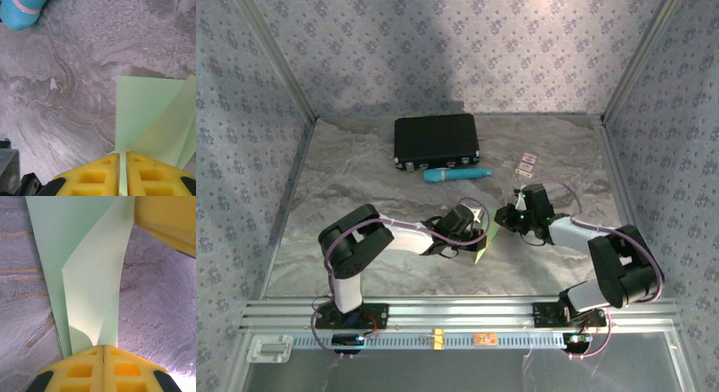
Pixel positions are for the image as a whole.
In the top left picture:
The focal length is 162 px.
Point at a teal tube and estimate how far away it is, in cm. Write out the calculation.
Position in the image: (20, 14)
Edges: (0, 15), (39, 15)
Apparent size = 39 - 0 = 39 px
Real size ≈ 5.6 cm
Distance = focal length × real size / apparent size = 162 × 5.6 / 39 = 23.3 cm
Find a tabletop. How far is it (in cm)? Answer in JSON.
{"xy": [71, 82], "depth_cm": 19.6}
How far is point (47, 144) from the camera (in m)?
0.262
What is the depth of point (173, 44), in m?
0.105
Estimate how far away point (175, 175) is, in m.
0.064
